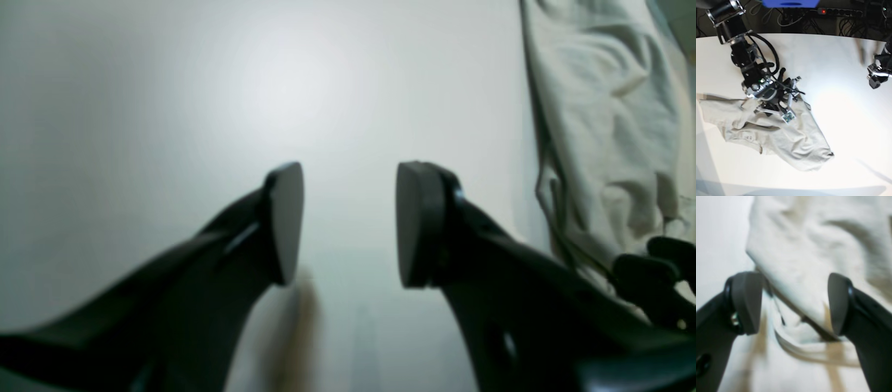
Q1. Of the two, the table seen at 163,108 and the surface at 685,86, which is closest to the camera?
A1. the table seen at 163,108

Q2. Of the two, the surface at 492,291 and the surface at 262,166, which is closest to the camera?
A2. the surface at 492,291

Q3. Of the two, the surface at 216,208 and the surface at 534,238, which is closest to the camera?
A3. the surface at 216,208

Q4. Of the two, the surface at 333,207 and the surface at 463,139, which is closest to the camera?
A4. the surface at 333,207

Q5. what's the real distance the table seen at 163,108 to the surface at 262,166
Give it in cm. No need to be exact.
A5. around 6cm

